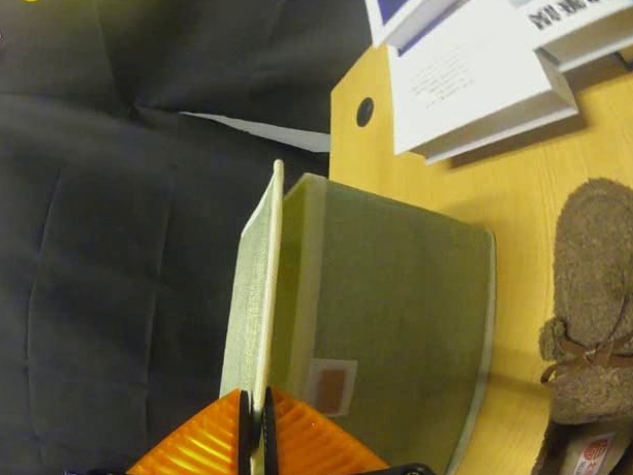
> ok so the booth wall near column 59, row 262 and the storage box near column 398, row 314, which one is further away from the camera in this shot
the booth wall
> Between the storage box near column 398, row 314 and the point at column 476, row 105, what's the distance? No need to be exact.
165 mm
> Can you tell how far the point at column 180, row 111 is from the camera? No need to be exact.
892 mm
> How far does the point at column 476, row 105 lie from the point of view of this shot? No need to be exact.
196 mm
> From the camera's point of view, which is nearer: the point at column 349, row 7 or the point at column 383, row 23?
the point at column 383, row 23
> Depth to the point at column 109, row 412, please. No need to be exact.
682 mm
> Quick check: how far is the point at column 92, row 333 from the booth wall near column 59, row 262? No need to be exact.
241 mm
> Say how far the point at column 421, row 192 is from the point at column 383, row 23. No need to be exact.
216 mm
